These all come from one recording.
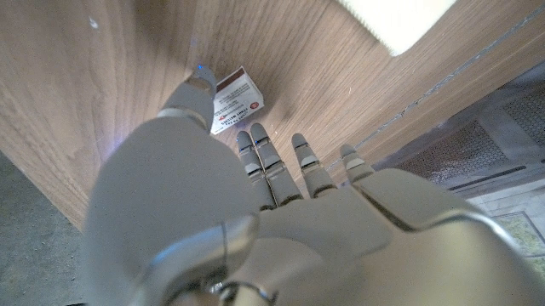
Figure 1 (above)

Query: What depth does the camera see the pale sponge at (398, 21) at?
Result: 12.4cm
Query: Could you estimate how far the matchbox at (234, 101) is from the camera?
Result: 14.8cm
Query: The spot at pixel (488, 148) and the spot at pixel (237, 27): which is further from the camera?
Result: the spot at pixel (488, 148)
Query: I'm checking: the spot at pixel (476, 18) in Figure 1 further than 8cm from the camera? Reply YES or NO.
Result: YES
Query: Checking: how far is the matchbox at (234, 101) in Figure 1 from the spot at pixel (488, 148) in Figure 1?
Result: 54.7cm
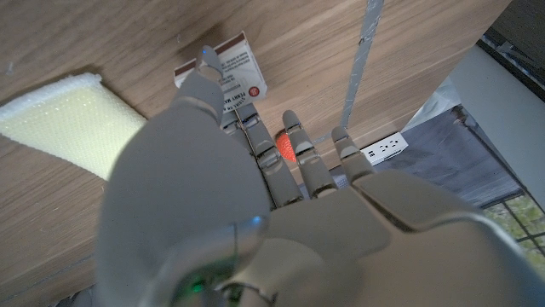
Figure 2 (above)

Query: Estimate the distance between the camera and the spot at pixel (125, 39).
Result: 12.5cm
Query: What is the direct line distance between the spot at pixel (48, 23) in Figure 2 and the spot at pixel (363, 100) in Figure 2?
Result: 35.3cm
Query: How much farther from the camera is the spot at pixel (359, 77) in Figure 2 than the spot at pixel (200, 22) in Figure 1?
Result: 15.1cm
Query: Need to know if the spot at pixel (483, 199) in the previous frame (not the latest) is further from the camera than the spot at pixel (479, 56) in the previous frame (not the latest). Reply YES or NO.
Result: YES
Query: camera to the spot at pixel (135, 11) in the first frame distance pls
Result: 9.4cm
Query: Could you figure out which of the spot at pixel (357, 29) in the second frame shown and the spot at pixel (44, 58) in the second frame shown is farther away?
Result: the spot at pixel (357, 29) in the second frame shown
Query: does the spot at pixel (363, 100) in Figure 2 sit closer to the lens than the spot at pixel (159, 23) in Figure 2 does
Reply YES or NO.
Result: NO
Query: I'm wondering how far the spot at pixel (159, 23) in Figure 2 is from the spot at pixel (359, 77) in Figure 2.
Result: 23.7cm
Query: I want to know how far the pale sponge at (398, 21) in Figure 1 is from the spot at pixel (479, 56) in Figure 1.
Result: 24.5cm
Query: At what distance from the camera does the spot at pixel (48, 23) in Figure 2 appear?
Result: 10.5cm
